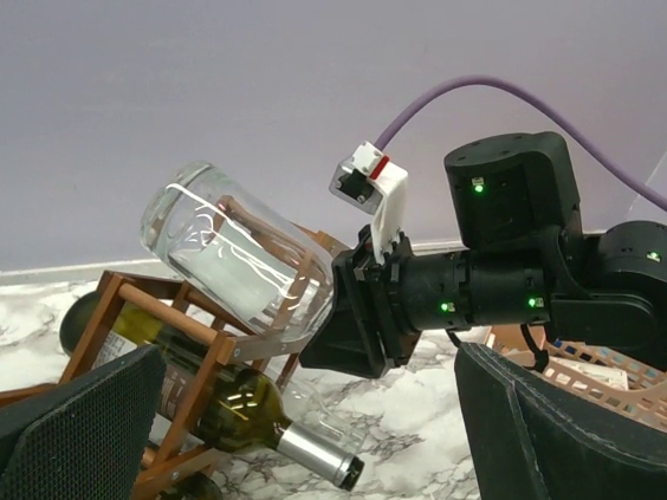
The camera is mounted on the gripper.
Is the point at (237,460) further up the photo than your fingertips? No.
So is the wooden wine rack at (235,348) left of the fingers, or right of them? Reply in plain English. Left for the wooden wine rack.
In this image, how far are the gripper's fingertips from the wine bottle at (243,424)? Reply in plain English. It measures 285 millimeters.
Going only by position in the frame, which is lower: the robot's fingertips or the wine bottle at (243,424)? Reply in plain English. In the frame, the wine bottle at (243,424) appears lower than the robot's fingertips.
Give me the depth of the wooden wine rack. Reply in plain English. Looks like 384 millimeters.
